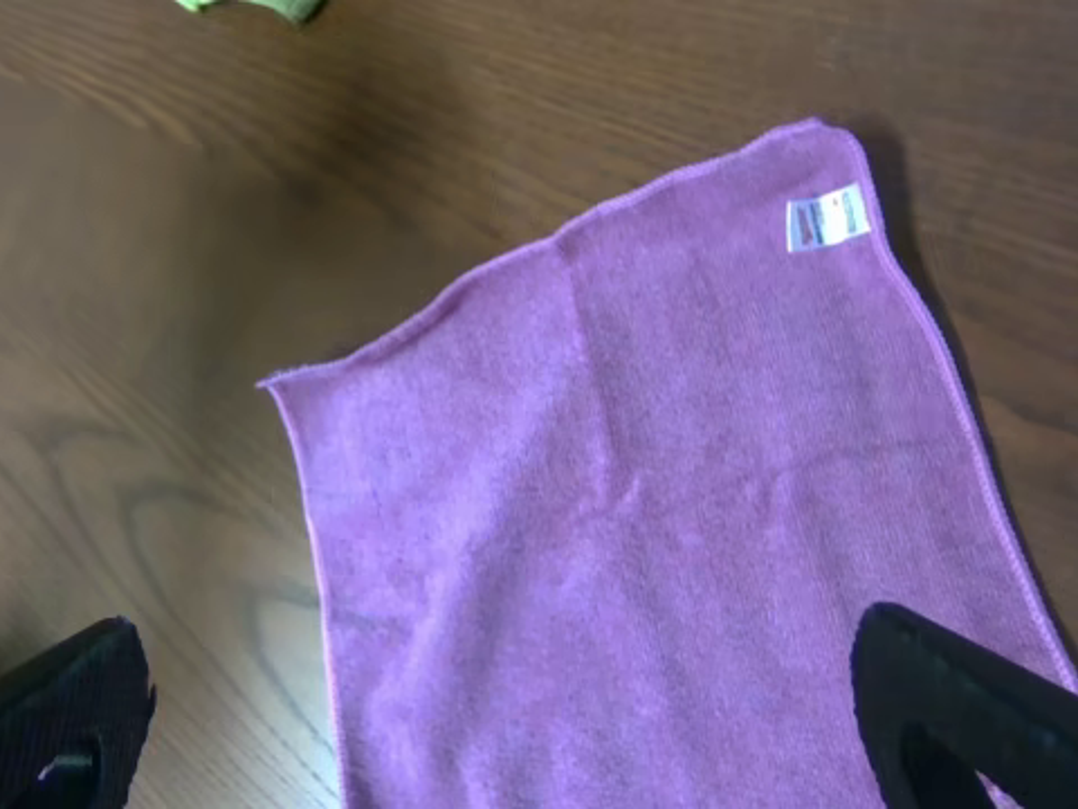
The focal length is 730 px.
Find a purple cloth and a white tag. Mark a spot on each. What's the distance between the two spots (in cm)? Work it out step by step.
Purple cloth: pixel (641, 461), depth: about 32.6 cm
White tag: pixel (827, 221), depth: about 31.5 cm
Difference across the image: about 13.1 cm
Depth difference = 32.6 - 31.5 = 1.1 cm
Total distance = sqrt(difference across the image^2 + depth difference^2) = sqrt(13.1^2 + 1.1^2) = 13.1 cm
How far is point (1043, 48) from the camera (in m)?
0.295
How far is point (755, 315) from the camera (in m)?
0.319
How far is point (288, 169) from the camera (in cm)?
44.2
